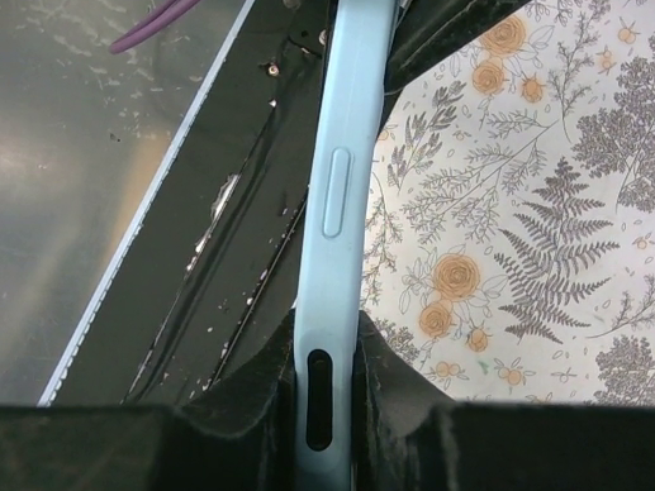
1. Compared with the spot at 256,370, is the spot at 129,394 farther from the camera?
Yes
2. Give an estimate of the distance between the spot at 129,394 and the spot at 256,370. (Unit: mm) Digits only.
387
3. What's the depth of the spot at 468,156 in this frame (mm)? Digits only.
429
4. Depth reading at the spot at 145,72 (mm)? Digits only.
447
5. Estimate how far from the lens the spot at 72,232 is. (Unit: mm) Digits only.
442
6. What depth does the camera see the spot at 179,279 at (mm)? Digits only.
434
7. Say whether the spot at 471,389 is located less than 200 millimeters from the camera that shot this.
No
